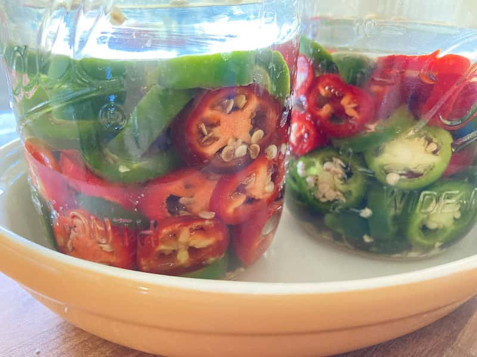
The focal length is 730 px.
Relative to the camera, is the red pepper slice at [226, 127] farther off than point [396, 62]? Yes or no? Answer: no
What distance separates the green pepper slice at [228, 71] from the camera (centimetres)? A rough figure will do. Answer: I'd estimate 20cm.
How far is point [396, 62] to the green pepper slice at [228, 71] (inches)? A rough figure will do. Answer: Around 3in.
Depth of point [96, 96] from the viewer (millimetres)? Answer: The depth is 196mm.
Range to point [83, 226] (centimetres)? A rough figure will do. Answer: Roughly 21cm.
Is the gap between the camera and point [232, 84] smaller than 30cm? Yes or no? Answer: yes
